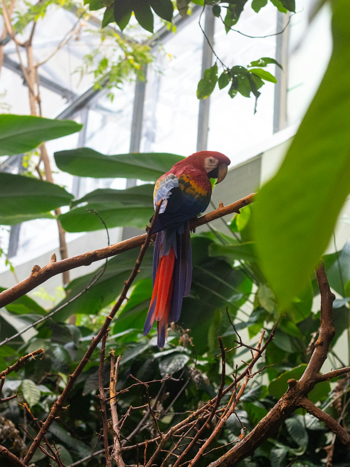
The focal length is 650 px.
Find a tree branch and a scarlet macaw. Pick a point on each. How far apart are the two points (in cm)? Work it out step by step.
Tree branch: pixel (89, 351), depth ≈ 217.1 cm
Scarlet macaw: pixel (175, 233), depth ≈ 277.0 cm
Gap across the image ≈ 49.1 cm
Depth gap = 277.0 - 217.1 = 59.9 cm
Distance = sqrt(gap across the image^2 + depth gap^2) = sqrt(49.1^2 + 59.9^2) = 77.5 cm
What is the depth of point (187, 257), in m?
2.706
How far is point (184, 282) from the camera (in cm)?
261.2
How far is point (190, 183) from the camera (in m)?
2.917
